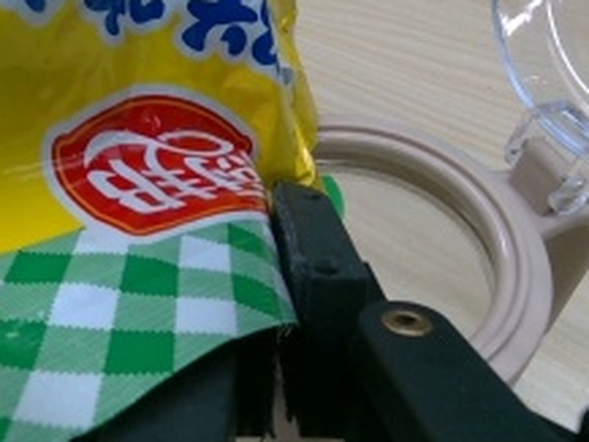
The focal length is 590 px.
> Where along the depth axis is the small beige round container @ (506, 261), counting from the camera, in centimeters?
roughly 12.4 cm
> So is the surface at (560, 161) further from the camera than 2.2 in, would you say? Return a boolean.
true
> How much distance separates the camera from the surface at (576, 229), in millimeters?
roughly 141 mm
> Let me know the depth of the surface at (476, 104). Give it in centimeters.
roughly 30.5 cm
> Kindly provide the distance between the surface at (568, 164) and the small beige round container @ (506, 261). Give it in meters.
roughly 0.026 m
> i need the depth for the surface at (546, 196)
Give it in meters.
roughly 0.135 m
